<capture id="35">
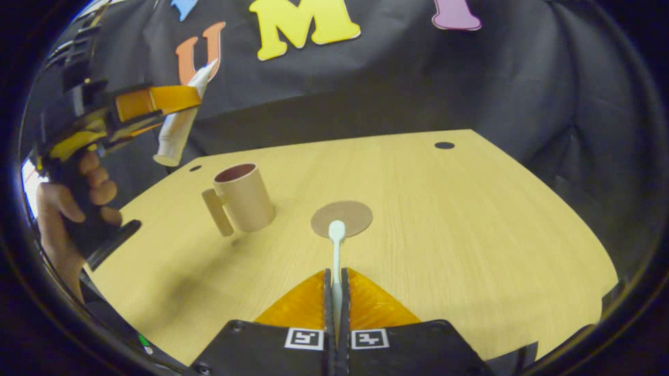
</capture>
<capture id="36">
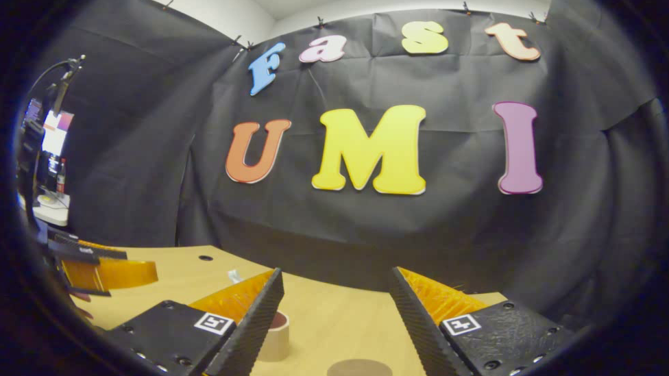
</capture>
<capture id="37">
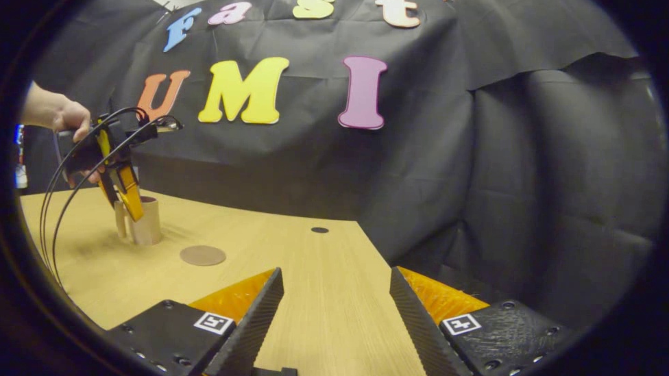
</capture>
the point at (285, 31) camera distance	733 millimetres
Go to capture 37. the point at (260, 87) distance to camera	743 millimetres
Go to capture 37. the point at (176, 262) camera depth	308 millimetres
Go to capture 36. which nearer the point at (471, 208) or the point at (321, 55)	the point at (471, 208)
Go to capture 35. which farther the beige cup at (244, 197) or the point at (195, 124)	the point at (195, 124)
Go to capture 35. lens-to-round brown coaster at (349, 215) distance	330 millimetres
